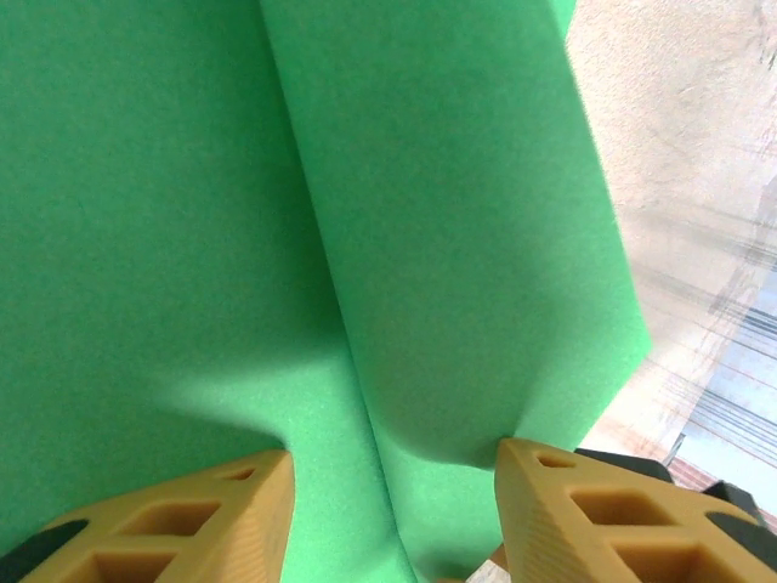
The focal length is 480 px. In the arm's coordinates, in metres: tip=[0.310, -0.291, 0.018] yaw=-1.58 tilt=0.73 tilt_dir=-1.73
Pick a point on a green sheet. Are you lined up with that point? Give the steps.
Green sheet: at (176, 343)
Where the gripper would land, going straight down: (370, 444)
Gap right in the picture: about -0.028 m
Gap up in the picture: about 0.037 m
Picture right, in the arm's axes = (cos(yaw), sin(yaw)) = (cos(-1.58), sin(-1.58)) = (-0.009, -1.000)
Picture up, in the arm's axes = (-sin(yaw), cos(yaw)) = (1.000, -0.009)
Move = gap right * picture right + gap up * picture up = -0.028 * (-0.009, -1.000) + 0.037 * (1.000, -0.009) = (0.037, 0.028) m
Goal = tip + move = (0.310, -0.291) + (0.037, 0.028) = (0.347, -0.263) m
Length of the move = sqrt(0.037^2 + 0.028^2) = 0.046 m
Lined up (within 0.02 m)? 0.046 >= 0.02, so no
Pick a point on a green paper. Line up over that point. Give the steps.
Green paper: at (478, 266)
Where the gripper would land, going straight down: (370, 444)
Gap right in the picture: about 0.015 m
Gap up in the picture: about 0.041 m
Picture right, in the arm's axes = (cos(yaw), sin(yaw)) = (cos(-1.58), sin(-1.58)) = (-0.009, -1.000)
Picture up, in the arm's axes = (-sin(yaw), cos(yaw)) = (1.000, -0.009)
Move = gap right * picture right + gap up * picture up = 0.015 * (-0.009, -1.000) + 0.041 * (1.000, -0.009) = (0.041, -0.015) m
Goal = tip + move = (0.310, -0.291) + (0.041, -0.015) = (0.351, -0.306) m
Length of the move = sqrt(0.041^2 + (-0.015)^2) = 0.044 m
Lined up before moving (within 0.02 m)? 0.044 >= 0.02, so no
